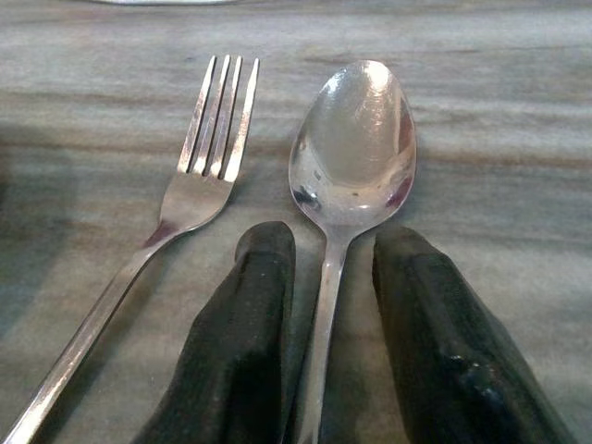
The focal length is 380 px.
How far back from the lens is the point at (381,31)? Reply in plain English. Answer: The image puts the point at (381,31) at a depth of 20.6 cm.
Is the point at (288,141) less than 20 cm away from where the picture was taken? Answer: yes
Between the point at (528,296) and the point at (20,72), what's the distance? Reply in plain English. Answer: Measured point to point, the point at (528,296) and the point at (20,72) are 25.3 cm apart.
